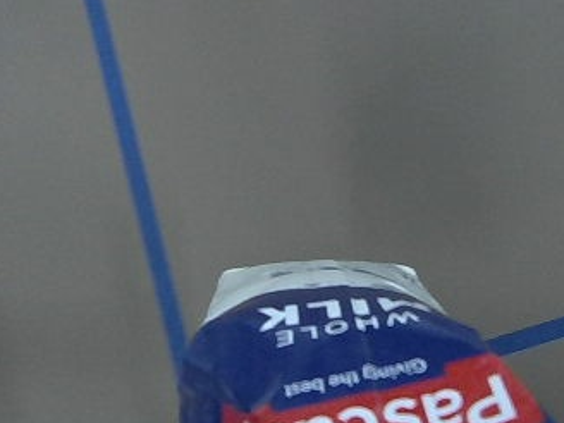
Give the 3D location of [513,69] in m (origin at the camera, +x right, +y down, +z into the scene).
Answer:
(0.124, -0.076, 0.423)

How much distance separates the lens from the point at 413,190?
42.1cm

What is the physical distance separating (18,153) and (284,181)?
144 millimetres

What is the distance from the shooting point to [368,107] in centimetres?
42.5

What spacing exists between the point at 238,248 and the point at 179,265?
0.032 metres

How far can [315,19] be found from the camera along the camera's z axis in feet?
1.411

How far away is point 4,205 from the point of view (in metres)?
0.428

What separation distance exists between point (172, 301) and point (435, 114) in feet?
0.559

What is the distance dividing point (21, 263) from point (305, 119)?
16.8 cm

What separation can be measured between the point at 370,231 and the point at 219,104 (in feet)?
0.346

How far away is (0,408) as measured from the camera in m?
0.420

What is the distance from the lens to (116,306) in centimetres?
42.2

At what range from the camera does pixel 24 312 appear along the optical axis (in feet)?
1.389

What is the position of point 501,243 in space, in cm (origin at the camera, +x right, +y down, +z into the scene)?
(11.4, 1.6, 41.6)

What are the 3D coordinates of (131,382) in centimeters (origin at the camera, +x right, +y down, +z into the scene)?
(-7.7, 8.7, 41.8)

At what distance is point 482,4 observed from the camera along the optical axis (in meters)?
0.427

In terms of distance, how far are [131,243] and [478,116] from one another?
0.643 ft

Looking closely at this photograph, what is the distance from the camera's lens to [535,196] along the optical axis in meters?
0.418
